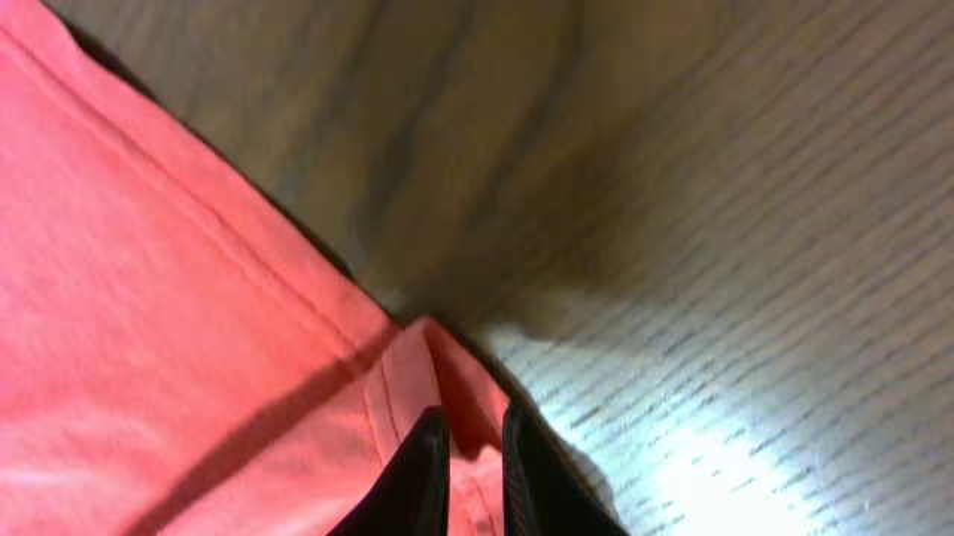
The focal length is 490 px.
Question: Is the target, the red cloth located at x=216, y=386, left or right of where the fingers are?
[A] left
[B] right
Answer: A

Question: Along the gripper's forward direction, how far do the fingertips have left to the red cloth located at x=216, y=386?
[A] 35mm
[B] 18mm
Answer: A

